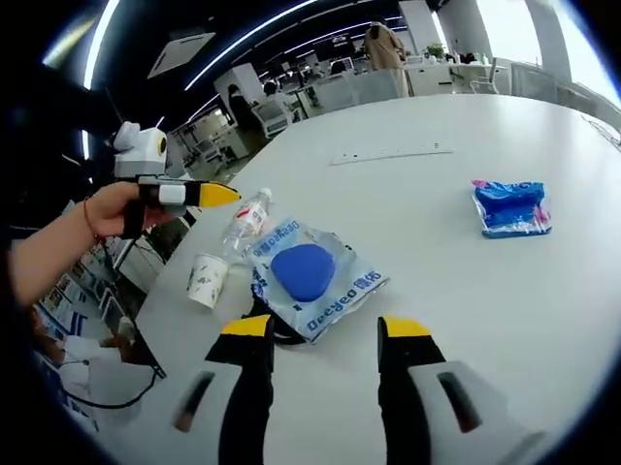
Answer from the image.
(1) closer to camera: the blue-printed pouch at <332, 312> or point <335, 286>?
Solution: The blue-printed pouch at <332, 312>.
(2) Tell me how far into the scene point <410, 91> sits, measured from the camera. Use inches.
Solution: 88.2 inches.
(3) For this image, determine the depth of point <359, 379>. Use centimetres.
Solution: 15.7 centimetres.
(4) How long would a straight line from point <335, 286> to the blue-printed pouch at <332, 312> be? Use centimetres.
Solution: 4.1 centimetres.
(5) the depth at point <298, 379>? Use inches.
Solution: 6.9 inches.
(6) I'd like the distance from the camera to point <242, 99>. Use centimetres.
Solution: 279.3 centimetres.
